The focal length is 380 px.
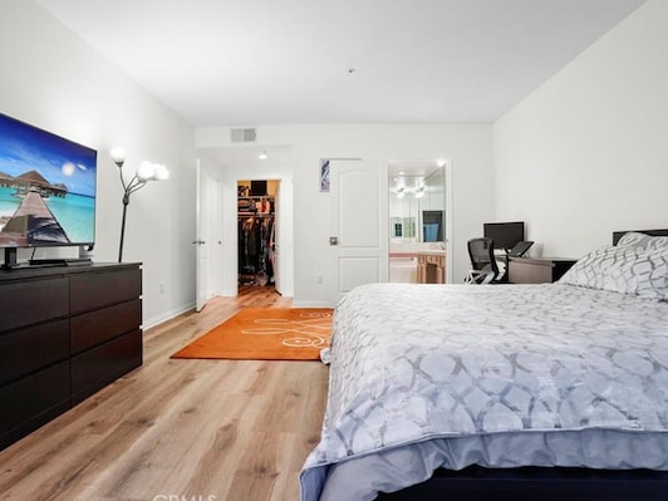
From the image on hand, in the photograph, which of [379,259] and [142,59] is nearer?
[142,59]

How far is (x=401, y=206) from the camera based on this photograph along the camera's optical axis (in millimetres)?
7532

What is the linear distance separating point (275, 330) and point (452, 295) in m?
2.31

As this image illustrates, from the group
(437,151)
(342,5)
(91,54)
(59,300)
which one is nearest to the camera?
(59,300)

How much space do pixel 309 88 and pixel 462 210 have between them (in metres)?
2.71

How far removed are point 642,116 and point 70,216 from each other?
4.01 meters

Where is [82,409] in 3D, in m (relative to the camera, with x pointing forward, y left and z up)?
(2.06, 1.37, -0.87)

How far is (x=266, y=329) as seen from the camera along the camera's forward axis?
13.0 ft

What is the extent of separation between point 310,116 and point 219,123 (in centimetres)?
128

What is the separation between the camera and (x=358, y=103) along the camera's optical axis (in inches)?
176

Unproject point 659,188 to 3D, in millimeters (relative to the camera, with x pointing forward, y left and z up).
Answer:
(2584, -2185, 414)

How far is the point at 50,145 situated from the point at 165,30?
48.9 inches

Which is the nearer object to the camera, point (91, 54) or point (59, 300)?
point (59, 300)

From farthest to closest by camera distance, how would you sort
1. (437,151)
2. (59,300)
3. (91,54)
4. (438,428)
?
(437,151), (91,54), (59,300), (438,428)

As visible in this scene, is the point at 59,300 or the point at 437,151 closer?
the point at 59,300

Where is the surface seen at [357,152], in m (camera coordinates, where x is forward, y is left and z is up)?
(5.31, -0.32, 1.37)

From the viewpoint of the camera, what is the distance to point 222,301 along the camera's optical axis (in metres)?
5.96

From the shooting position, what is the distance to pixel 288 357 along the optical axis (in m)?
3.00

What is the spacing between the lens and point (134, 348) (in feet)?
9.02

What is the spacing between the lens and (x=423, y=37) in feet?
9.94

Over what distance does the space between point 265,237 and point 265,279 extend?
89 centimetres

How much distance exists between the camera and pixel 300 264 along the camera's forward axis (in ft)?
17.6

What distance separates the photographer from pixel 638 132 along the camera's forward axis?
2.74m
